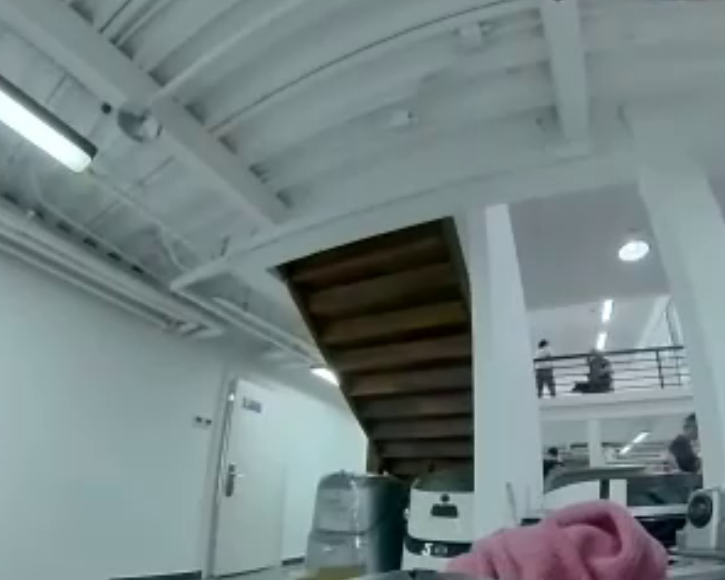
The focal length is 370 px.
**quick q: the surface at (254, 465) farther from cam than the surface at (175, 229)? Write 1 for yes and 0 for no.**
1

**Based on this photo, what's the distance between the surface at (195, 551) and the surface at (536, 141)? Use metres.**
4.09

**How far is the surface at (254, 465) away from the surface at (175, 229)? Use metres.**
2.51

